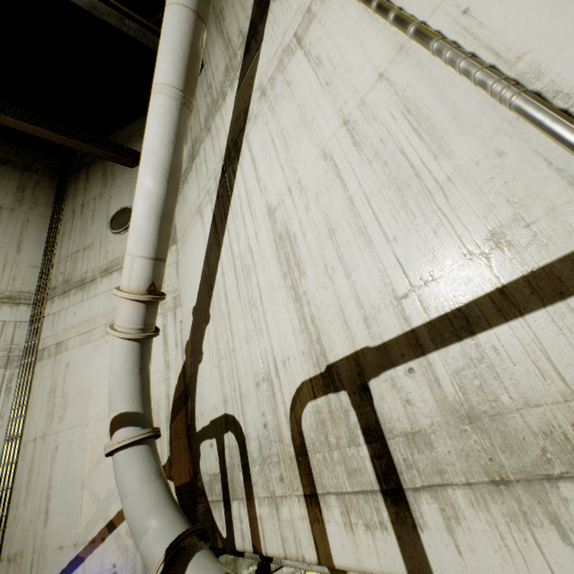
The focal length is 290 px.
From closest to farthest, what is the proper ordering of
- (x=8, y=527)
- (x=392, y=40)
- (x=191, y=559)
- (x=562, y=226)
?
1. (x=562, y=226)
2. (x=392, y=40)
3. (x=191, y=559)
4. (x=8, y=527)

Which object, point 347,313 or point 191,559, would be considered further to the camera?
point 191,559

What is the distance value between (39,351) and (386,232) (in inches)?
305

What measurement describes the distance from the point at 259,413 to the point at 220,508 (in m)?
1.51

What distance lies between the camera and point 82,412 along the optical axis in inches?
211

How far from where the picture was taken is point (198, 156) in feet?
19.4

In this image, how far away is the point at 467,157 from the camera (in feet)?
5.79

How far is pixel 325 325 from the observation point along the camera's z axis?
2.54 m

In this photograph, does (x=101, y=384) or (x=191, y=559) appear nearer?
(x=191, y=559)

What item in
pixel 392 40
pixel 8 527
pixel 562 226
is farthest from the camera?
pixel 8 527

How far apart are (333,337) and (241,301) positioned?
5.47 ft

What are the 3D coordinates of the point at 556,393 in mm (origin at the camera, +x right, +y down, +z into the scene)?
(1250, 493, 1331)

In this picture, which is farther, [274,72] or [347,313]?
[274,72]

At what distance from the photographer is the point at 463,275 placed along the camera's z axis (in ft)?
5.59

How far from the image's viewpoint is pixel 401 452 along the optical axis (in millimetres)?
1867

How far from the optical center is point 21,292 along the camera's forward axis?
699 centimetres

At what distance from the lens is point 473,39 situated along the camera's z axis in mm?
1822

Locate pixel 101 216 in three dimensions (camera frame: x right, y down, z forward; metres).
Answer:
(-4.94, -1.88, 7.66)

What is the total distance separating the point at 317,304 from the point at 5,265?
8506 millimetres

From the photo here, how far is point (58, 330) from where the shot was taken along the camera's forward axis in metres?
6.44

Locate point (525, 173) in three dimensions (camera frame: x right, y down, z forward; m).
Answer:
(1.27, -0.60, 1.53)

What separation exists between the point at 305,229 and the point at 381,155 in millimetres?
965

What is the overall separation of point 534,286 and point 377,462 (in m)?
1.47
